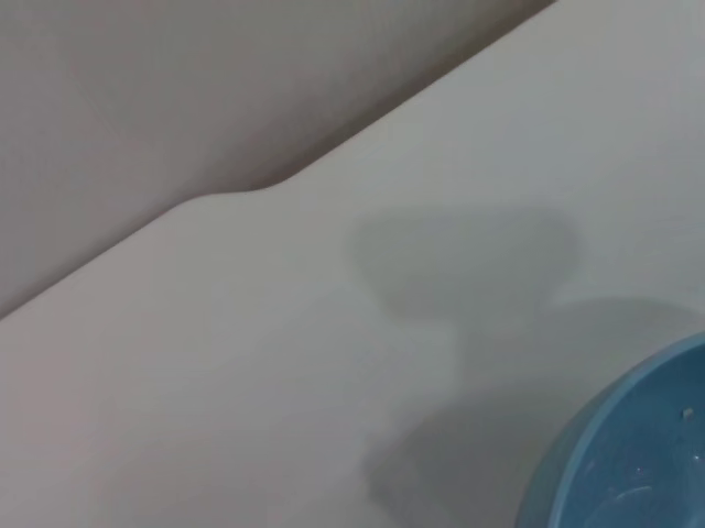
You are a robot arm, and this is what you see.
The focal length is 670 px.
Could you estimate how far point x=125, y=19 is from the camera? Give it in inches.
roughly 10.7 in

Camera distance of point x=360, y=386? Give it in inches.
roughly 12.2 in

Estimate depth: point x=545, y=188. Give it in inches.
roughly 12.7 in

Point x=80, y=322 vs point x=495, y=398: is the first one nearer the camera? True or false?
false

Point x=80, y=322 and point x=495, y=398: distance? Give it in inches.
roughly 8.6 in

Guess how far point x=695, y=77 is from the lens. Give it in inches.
roughly 12.7 in

